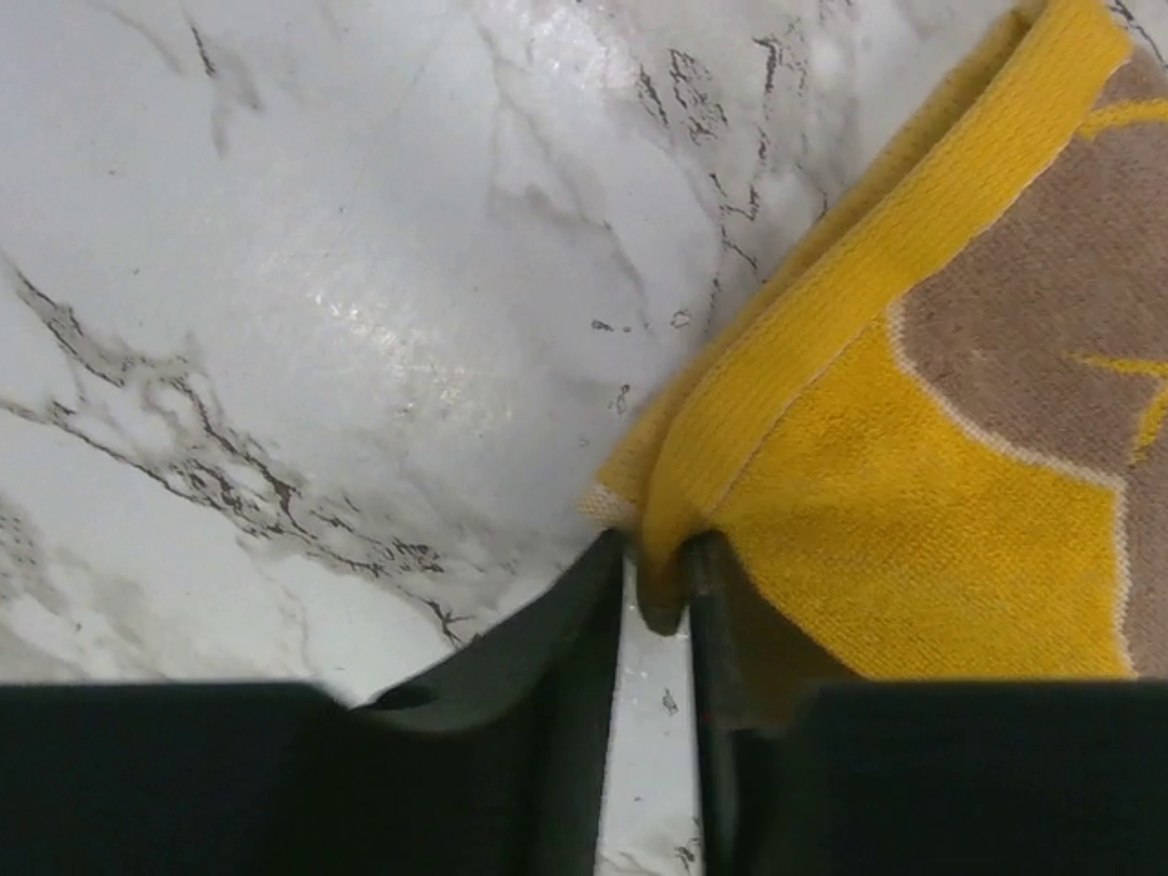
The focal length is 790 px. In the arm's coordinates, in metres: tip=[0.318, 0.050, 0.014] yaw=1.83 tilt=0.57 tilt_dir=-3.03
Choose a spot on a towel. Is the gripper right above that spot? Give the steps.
Towel: at (1061, 451)
Where the gripper would land: (656, 546)
Offset right in the image ≈ 0.075 m
Offset up in the image ≈ 0.018 m
Image right, in the arm's axes = (cos(yaw), sin(yaw)) = (cos(1.83), sin(1.83)) = (-0.256, 0.967)
Image up, in the arm's axes = (-sin(yaw), cos(yaw)) = (-0.967, -0.256)
Move = offset right × image right + offset up × image up = 0.075 × (-0.256, 0.967) + 0.018 × (-0.967, -0.256) = (-0.037, 0.068) m
Goal = tip + move = (0.318, 0.050) + (-0.037, 0.068) = (0.281, 0.118) m
Length of the move = √((-0.037)² + 0.068²) = 0.077 m
Lined up (within 0.02 m)? 0.077 ≥ 0.02, so no
